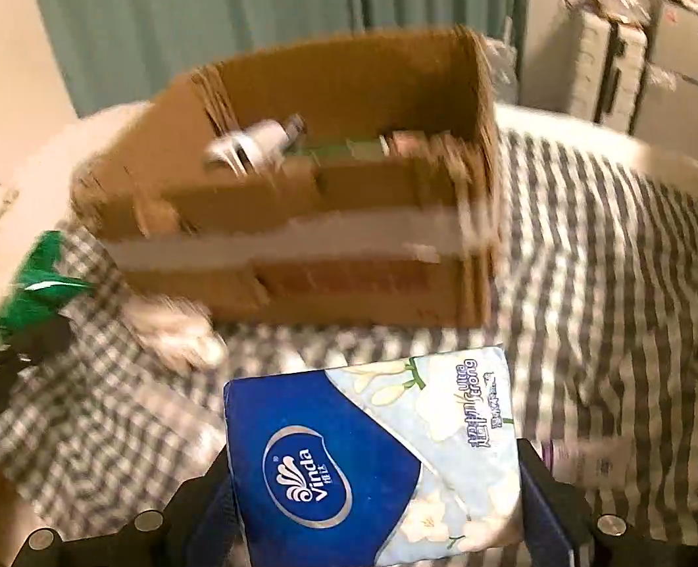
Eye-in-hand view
between the spot at column 544, row 258 and the spot at column 510, row 123 which is further from camera The spot at column 510, row 123
between the spot at column 410, row 367 and the spot at column 95, row 250 which is further from camera The spot at column 95, row 250
between the spot at column 300, row 534 and the spot at column 588, row 310 which is further from camera The spot at column 588, row 310
Checking: how far is the spot at column 177, row 449 from my camera right now? Around 229 mm
